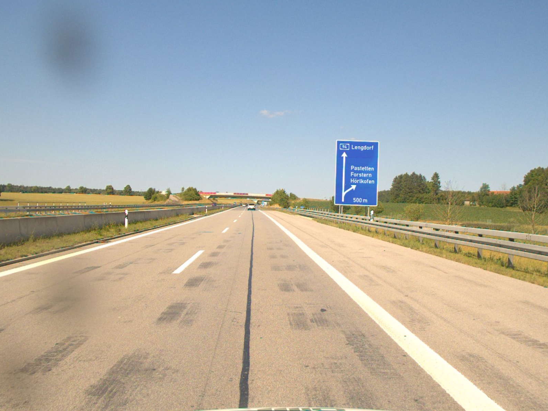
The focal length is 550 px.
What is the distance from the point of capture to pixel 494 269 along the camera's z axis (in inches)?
539

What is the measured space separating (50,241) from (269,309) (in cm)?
1366

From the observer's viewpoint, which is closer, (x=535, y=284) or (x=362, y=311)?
(x=362, y=311)

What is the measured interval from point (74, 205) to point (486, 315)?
217 ft

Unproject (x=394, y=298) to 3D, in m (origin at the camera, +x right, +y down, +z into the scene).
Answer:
(2.04, 1.50, 9.39)

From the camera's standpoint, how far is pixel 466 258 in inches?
635

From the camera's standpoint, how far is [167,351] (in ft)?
19.3

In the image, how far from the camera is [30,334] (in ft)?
21.7

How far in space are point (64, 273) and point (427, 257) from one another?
10466mm

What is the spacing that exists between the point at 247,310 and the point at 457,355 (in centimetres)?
334

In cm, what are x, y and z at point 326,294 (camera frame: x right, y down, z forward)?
(92, 149, 971)

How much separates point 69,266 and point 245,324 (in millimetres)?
8113

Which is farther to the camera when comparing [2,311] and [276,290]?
[276,290]

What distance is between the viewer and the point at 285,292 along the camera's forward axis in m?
9.93

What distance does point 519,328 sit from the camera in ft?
23.4

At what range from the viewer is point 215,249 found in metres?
19.1

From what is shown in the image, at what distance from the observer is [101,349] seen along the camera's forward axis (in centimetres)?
600

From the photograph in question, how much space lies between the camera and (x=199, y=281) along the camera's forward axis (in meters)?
11.2

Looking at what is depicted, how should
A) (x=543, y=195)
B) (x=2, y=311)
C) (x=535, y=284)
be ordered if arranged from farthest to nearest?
1. (x=543, y=195)
2. (x=535, y=284)
3. (x=2, y=311)

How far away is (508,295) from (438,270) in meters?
3.86

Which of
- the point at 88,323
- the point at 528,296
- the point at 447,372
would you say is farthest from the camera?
the point at 528,296

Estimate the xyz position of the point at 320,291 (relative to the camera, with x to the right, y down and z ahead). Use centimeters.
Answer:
(83, 149, 997)

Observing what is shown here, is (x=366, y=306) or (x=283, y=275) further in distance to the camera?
(x=283, y=275)
